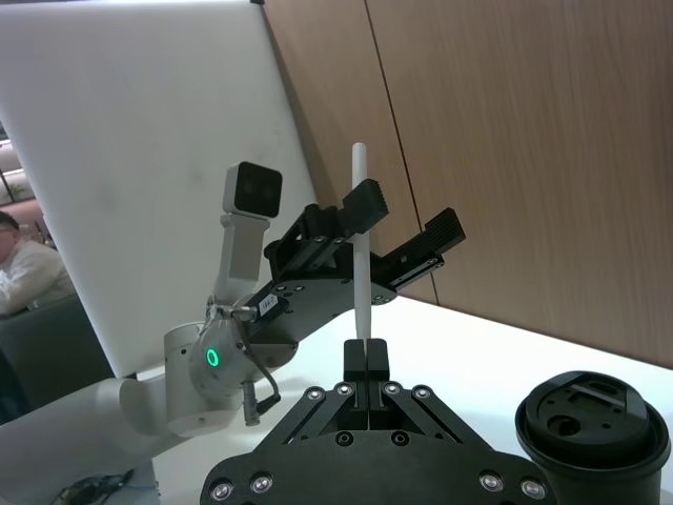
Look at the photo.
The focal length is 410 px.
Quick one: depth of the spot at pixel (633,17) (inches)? 13.9
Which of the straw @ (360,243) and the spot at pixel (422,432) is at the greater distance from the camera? straw @ (360,243)
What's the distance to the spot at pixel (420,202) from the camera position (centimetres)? 68.9
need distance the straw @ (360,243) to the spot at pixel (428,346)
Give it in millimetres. 460
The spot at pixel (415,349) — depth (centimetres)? 61.4
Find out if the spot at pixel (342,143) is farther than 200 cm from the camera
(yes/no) no
